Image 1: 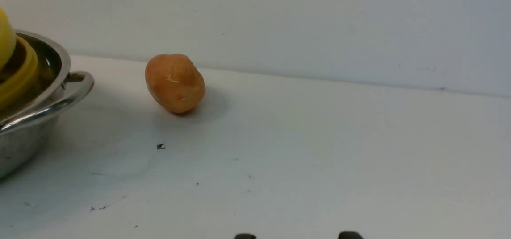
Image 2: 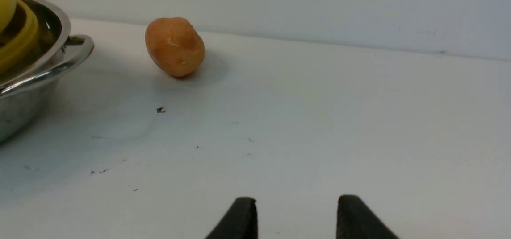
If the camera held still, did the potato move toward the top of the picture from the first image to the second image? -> yes
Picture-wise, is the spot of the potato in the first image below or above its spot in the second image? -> below
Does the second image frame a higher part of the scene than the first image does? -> no
